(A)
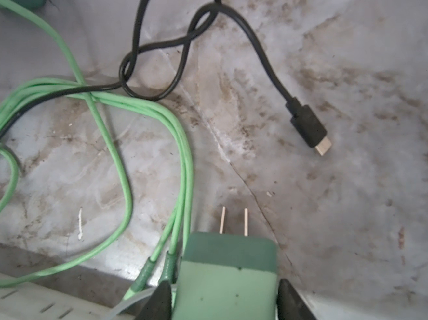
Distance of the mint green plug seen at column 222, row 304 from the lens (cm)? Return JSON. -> {"estimate_cm": 8.1}
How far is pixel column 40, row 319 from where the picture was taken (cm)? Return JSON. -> {"estimate_cm": 12.0}
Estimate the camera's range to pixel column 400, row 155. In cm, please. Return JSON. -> {"estimate_cm": 9.6}
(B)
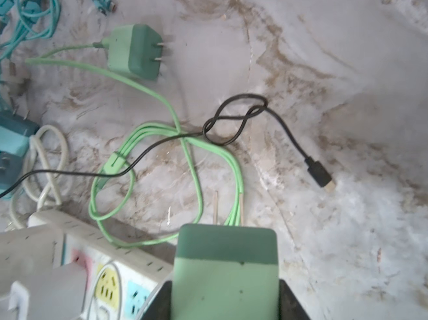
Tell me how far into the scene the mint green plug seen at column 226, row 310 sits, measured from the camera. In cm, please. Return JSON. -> {"estimate_cm": 7.4}
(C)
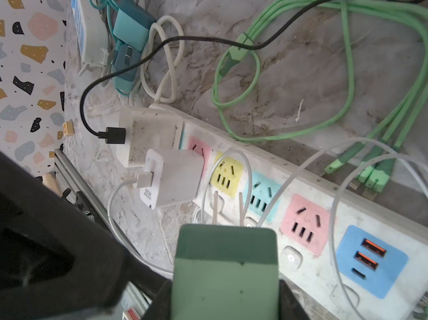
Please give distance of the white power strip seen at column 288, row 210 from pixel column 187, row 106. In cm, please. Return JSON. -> {"estimate_cm": 17.9}
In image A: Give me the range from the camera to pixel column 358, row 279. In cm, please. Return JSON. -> {"estimate_cm": 10.0}
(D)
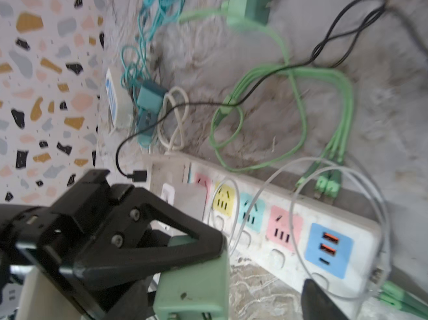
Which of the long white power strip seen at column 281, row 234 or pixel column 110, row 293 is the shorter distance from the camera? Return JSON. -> {"estimate": "pixel column 110, row 293"}
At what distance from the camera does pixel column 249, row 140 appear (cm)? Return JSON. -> {"estimate_cm": 27.9}
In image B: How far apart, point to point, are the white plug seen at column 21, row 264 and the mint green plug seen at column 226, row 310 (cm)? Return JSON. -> {"estimate_cm": 23.6}
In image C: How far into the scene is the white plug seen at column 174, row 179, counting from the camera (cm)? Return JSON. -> {"estimate_cm": 20.6}
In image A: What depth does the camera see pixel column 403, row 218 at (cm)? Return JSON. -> {"estimate_cm": 9.5}
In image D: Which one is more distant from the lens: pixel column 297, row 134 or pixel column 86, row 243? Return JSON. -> {"estimate": "pixel column 297, row 134"}
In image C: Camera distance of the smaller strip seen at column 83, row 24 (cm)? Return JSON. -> {"estimate_cm": 32.3}
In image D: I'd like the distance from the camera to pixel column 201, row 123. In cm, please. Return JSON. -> {"estimate_cm": 34.6}
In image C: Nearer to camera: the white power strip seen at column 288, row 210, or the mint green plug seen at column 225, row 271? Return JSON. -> {"estimate": "mint green plug"}
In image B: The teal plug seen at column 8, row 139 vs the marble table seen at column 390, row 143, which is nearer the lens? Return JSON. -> {"estimate": "marble table"}
